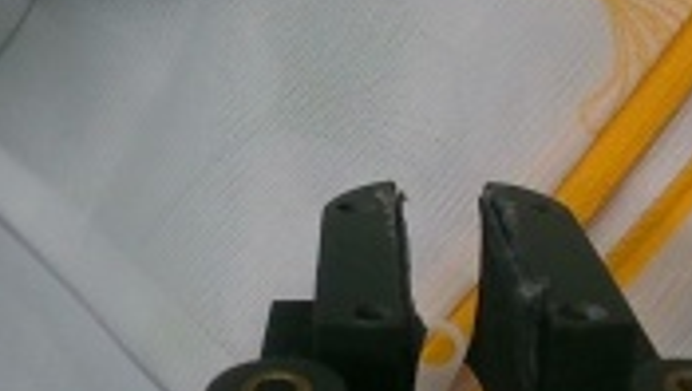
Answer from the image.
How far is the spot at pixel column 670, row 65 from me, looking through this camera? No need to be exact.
13 centimeters
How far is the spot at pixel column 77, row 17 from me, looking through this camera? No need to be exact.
19 centimeters
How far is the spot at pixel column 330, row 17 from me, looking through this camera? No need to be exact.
16 centimeters
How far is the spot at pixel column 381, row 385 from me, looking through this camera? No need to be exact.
7 centimeters
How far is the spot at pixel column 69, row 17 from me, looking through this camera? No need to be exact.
19 centimeters
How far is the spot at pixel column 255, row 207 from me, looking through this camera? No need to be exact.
15 centimeters
